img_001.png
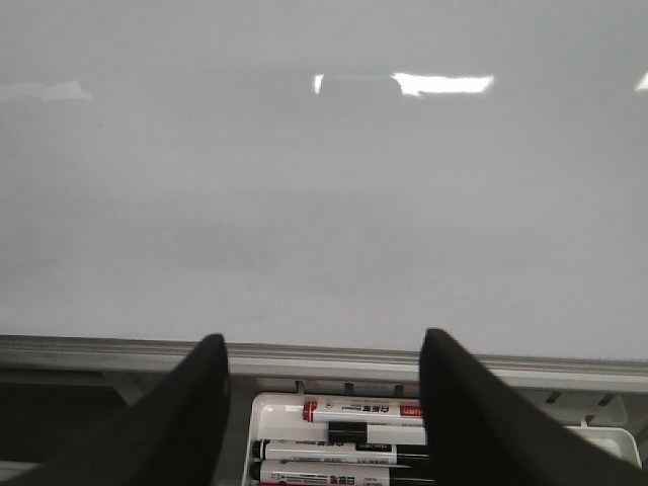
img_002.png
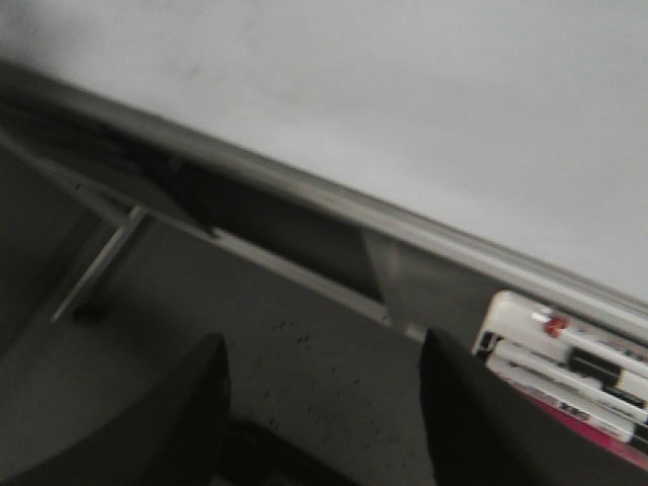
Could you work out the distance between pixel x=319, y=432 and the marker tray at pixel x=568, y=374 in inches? 30.2
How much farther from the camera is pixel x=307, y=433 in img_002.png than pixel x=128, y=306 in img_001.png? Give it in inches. 29.2
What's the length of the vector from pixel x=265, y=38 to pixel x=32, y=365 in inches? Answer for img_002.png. 50.0
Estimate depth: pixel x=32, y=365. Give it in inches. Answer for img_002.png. 48.6
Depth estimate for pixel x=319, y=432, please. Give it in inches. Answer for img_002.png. 40.5
